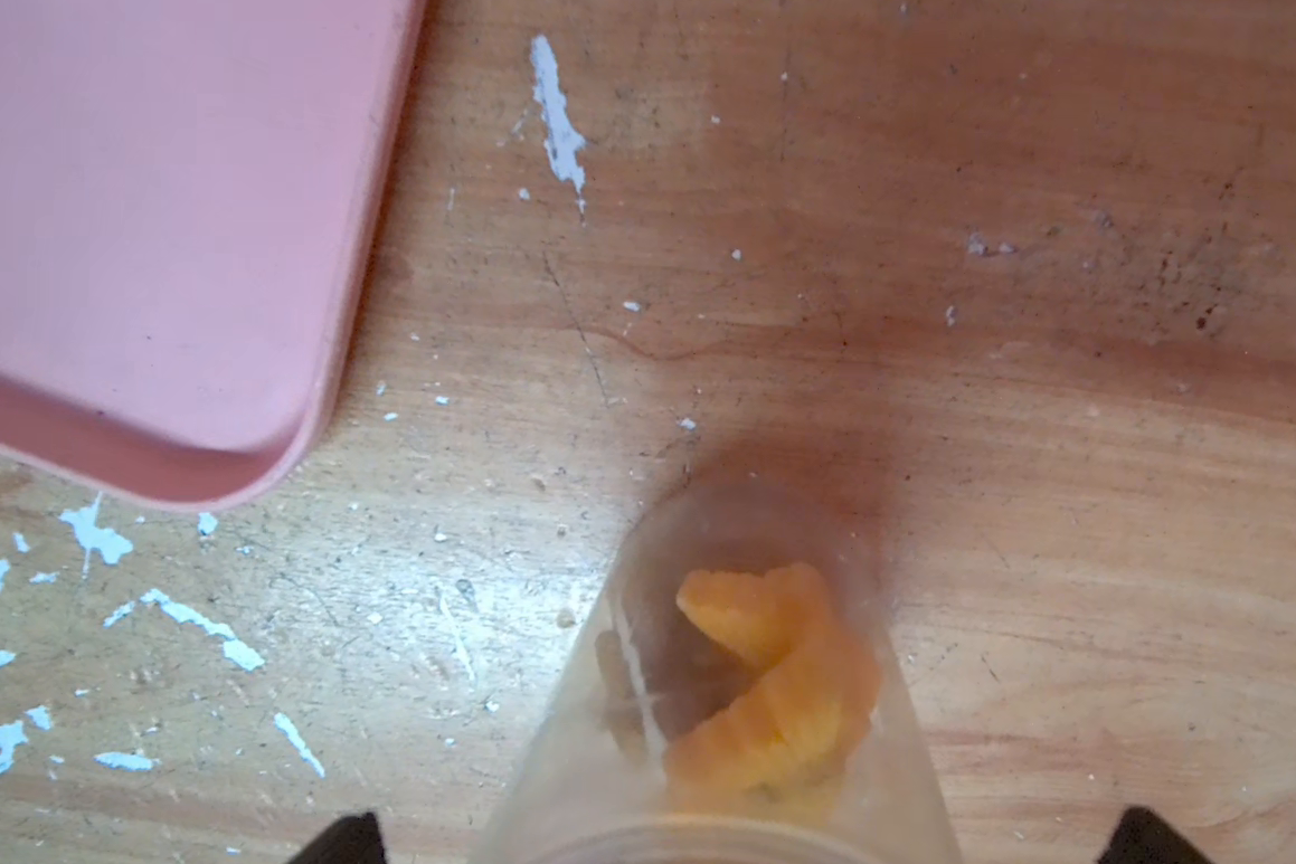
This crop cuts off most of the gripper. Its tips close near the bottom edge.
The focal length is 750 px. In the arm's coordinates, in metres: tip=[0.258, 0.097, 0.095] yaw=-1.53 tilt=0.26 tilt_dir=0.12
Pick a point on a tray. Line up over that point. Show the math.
Tray: at (57, 1)
Spot straight below the gripper: (759, 577)
Offset right in the picture ≈ -0.143 m
Offset up in the picture ≈ 0.116 m
Picture right, in the arm's axes = (cos(yaw), sin(yaw)) = (cos(-1.53), sin(-1.53)) = (0.041, -0.999)
Picture up, in the arm's axes = (-sin(yaw), cos(yaw)) = (0.999, 0.041)
Move = offset right × picture right + offset up × picture up = -0.143 × (0.041, -0.999) + 0.116 × (0.999, 0.041) = (0.110, 0.148) m
Target = tip + move = (0.258, 0.097) + (0.110, 0.148) = (0.368, 0.245) m
Length of the move = √(0.110² + 0.148²) = 0.184 m
Lined up already (within 0.02 m)? 0.184 ≥ 0.02, so no
